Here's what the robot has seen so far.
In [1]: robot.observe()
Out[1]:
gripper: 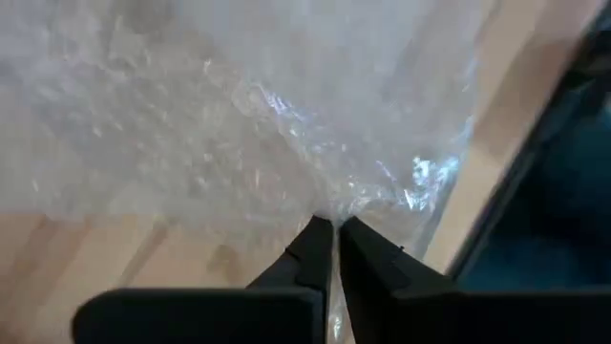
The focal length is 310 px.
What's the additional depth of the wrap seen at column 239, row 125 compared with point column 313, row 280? Something like 161 mm.
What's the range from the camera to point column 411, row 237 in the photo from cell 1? It's 264 mm away.
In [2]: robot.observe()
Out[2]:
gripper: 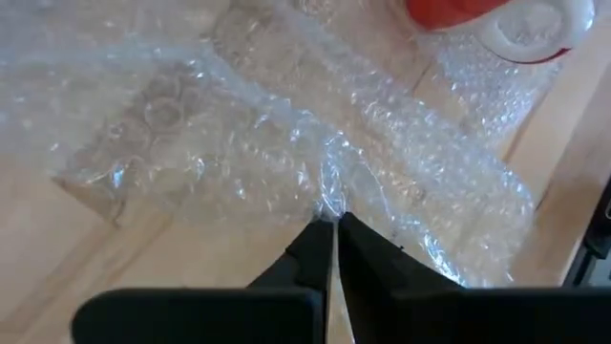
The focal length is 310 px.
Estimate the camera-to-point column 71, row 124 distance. 172 mm or so.
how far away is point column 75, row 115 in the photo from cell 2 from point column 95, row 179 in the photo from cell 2 Roughly 38 mm in a straight line.
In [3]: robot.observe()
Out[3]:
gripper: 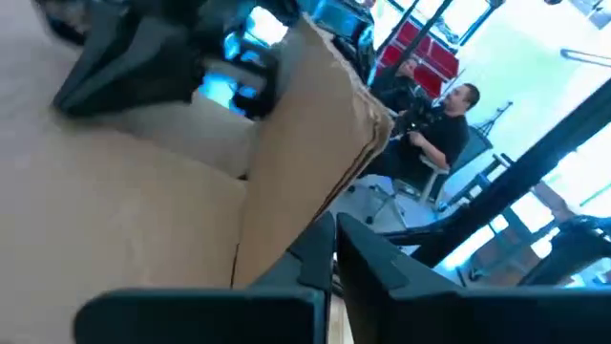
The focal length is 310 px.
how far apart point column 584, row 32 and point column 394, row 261 Looks like 4197 mm.
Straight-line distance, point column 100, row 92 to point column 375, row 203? Approximately 2622 mm.
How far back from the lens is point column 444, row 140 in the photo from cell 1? Depth: 266 mm.
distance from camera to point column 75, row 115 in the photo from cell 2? 172 mm.
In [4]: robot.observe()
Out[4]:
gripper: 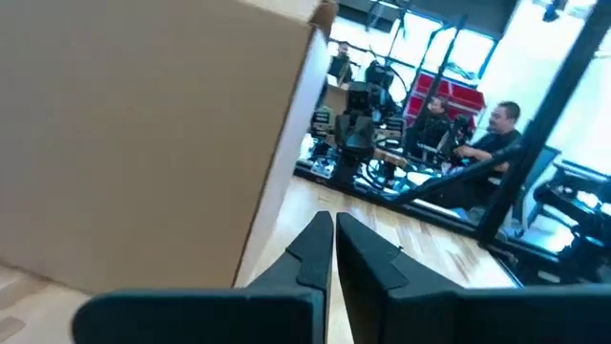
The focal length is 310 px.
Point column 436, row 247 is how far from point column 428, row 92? It comes to 2966 mm.
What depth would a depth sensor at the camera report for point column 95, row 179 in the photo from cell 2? Approximately 171 mm.
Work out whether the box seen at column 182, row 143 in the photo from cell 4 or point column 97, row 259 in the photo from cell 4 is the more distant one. Point column 97, row 259 in the photo from cell 4 is deeper.
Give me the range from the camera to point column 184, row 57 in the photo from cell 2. Point column 184, row 57 in the photo from cell 2 sits about 191 mm away.
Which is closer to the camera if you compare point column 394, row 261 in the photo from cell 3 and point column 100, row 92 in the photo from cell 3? Looks like point column 394, row 261 in the photo from cell 3.
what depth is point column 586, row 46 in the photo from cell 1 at Approximately 282 mm.
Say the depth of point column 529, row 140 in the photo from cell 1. It's about 289 mm away.
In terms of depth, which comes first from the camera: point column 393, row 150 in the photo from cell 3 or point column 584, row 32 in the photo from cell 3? Looks like point column 393, row 150 in the photo from cell 3.
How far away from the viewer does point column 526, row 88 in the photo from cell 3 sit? Depth: 3218 mm.
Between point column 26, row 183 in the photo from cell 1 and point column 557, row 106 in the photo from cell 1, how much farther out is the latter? Roughly 92 mm.
